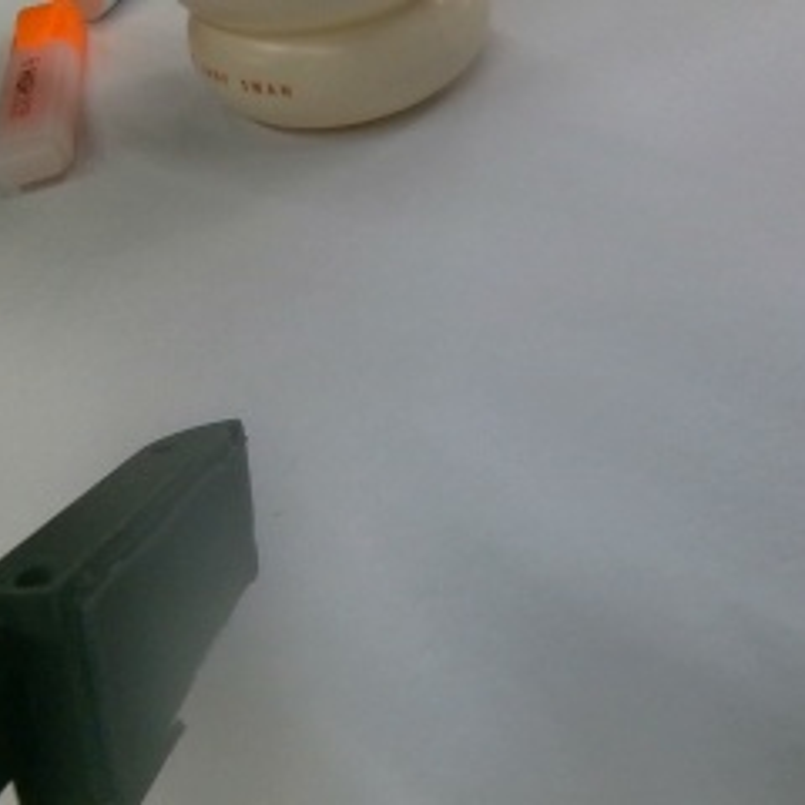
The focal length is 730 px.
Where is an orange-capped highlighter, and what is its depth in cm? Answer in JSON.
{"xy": [38, 109], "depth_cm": 24.0}
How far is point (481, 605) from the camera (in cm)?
13.4
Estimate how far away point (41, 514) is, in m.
0.158
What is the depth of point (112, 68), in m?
0.282
